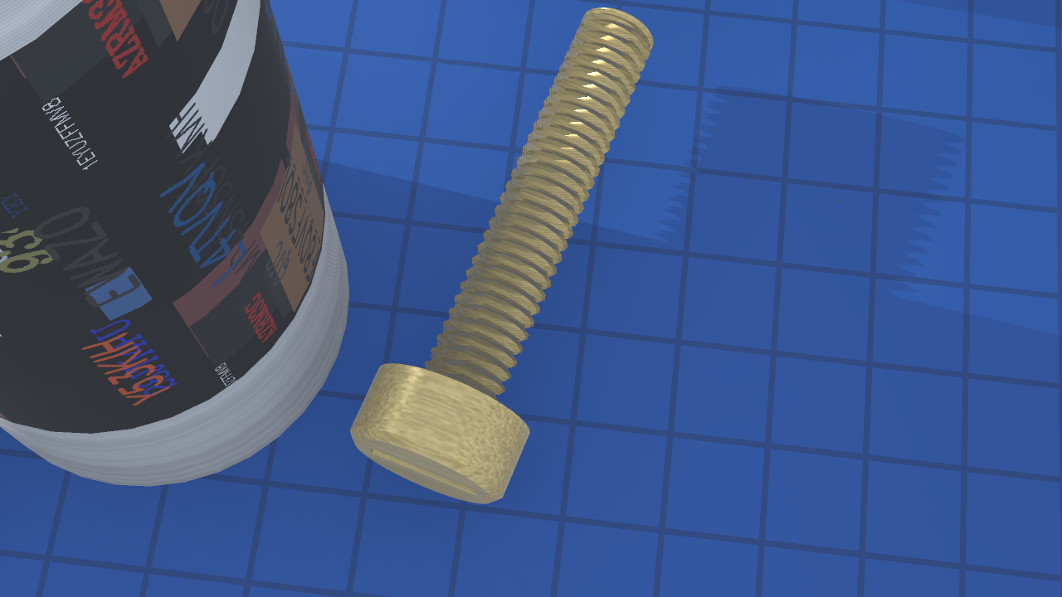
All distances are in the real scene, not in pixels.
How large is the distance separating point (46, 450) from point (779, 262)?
0.146 meters

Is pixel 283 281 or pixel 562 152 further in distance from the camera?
pixel 562 152

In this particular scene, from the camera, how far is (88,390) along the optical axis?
0.215 metres

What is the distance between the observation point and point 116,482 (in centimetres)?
27.1

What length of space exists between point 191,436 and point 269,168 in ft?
0.221

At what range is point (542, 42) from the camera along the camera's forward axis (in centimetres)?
30.8

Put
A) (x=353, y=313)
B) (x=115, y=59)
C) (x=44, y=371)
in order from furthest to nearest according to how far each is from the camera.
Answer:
1. (x=353, y=313)
2. (x=44, y=371)
3. (x=115, y=59)

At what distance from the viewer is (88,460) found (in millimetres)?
255

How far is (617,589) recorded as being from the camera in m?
0.268

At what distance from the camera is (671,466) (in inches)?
10.87

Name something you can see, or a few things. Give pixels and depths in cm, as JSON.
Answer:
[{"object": "bolt", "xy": [505, 283], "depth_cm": 26.7}]

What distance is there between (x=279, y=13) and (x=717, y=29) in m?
0.095

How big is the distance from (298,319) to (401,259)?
0.047 m

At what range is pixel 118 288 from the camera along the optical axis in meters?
0.187

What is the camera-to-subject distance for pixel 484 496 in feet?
0.845

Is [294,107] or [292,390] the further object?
[292,390]

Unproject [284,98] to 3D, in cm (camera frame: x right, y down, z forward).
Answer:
(-3.6, -2.9, 20.6)

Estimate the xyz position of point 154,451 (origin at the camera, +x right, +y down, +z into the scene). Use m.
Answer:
(-0.066, 0.027, 0.251)
